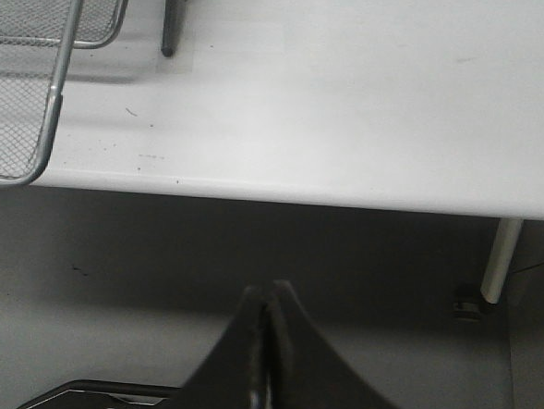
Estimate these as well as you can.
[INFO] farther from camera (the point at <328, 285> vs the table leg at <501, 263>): the point at <328, 285>
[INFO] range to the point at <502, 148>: 13.9 in
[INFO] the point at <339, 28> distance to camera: 15.2 in
